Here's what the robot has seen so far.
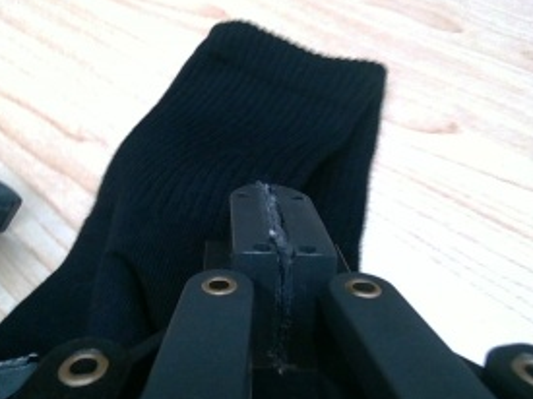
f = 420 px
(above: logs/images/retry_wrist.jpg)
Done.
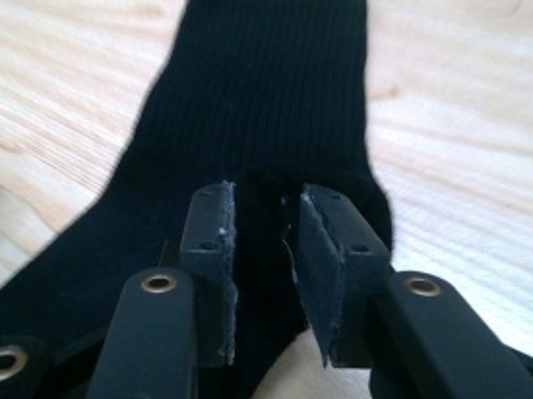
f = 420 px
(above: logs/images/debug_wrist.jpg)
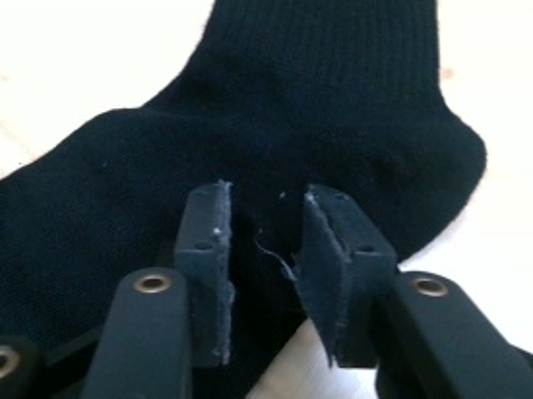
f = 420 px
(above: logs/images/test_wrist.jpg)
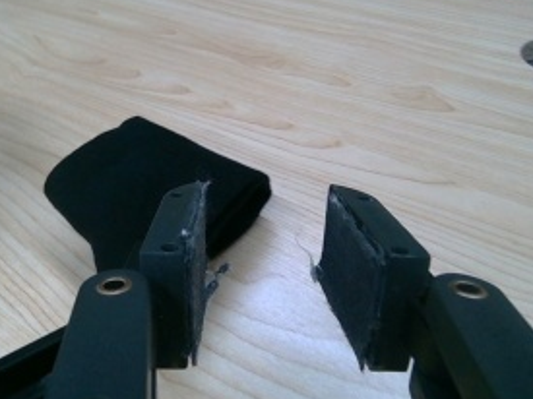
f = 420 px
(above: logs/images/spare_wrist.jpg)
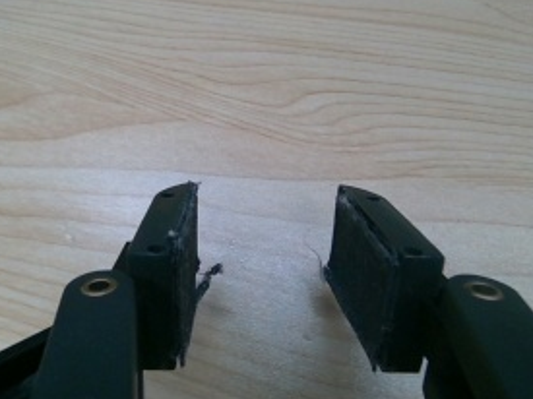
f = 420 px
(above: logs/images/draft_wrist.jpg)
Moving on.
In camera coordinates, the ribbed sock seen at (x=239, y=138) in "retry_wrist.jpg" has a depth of 14.6cm.
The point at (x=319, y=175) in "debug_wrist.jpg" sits 12.8cm from the camera.
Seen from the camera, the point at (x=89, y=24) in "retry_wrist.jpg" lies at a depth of 19.9cm.
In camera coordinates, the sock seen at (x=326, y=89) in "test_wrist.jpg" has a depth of 12.4cm.
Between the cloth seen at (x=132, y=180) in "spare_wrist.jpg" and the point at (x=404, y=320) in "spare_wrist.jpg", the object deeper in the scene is the cloth seen at (x=132, y=180) in "spare_wrist.jpg".
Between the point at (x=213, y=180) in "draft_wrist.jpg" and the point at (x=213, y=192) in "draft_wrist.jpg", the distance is 0.4cm.
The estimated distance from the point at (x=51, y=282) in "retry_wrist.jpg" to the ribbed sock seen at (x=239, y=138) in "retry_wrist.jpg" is 7.6cm.
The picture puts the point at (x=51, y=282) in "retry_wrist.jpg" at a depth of 12.0cm.
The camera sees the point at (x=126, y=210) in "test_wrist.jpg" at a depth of 10.0cm.
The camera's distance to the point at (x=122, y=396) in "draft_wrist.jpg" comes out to 4.6cm.
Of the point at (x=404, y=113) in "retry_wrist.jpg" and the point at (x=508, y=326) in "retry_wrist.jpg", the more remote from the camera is the point at (x=404, y=113) in "retry_wrist.jpg".
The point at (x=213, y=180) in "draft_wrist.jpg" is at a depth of 13.3cm.
